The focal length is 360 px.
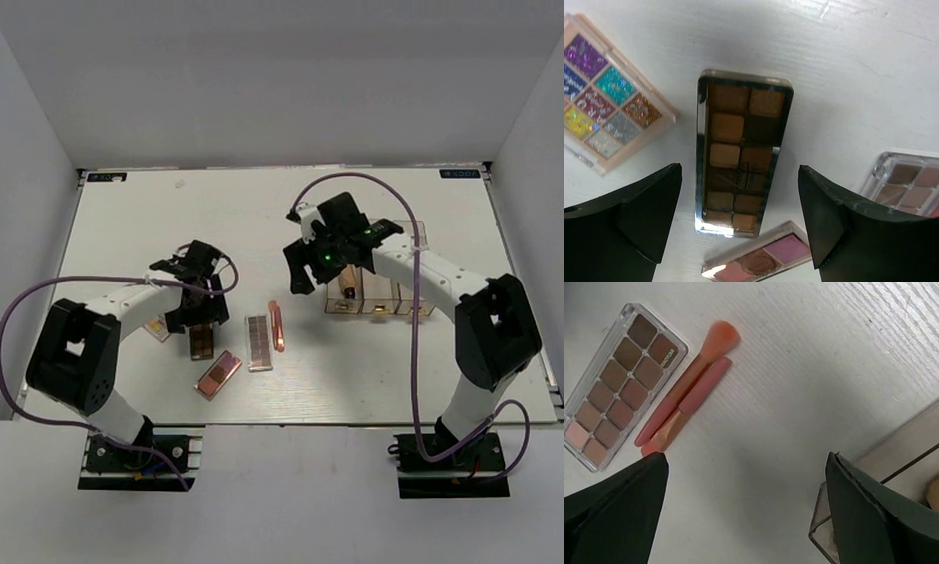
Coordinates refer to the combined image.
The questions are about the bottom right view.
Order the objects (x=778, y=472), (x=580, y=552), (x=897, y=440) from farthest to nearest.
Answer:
(x=778, y=472) > (x=897, y=440) > (x=580, y=552)

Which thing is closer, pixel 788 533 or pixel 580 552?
pixel 580 552

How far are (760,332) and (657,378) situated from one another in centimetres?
8.2

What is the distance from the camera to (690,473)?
0.903ft

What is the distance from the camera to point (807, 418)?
0.24 meters

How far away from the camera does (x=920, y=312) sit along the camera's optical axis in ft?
0.68

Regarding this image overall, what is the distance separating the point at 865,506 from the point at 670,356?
191mm

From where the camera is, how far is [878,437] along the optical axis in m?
0.23

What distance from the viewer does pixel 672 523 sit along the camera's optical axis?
0.29 meters

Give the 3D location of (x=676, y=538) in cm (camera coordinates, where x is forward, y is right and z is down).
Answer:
(29.3, -6.1, 9.4)

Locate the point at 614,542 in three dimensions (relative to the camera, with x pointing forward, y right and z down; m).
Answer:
(0.098, -0.037, 0.032)

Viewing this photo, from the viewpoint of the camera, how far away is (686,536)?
29.0cm

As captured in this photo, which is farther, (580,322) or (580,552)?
(580,322)

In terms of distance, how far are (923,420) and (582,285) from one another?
0.25 metres

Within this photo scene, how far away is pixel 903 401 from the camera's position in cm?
22.1

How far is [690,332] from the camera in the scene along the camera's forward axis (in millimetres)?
250

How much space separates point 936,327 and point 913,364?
25 mm

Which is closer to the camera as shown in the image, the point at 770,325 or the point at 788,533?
the point at 770,325

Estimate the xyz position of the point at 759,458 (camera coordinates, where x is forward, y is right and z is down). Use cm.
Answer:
(25.6, 0.6, 2.5)

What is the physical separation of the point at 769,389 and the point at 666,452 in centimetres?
9.6

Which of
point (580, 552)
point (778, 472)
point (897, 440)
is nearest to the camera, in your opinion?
point (580, 552)

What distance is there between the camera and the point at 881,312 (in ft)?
0.70

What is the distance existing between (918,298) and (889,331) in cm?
2.4
